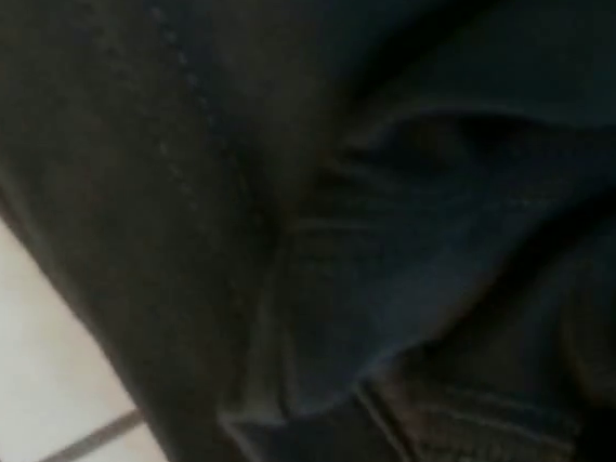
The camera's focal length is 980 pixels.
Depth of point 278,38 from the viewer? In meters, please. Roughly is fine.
About 0.11 meters from the camera.
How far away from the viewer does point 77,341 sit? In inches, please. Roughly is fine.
The camera is 5 inches from point 77,341.
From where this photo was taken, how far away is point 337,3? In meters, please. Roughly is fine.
Looks like 0.11 meters.
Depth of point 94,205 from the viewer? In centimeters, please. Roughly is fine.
11 centimeters from the camera.
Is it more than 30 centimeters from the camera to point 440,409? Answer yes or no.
no
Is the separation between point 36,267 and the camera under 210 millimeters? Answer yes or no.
yes
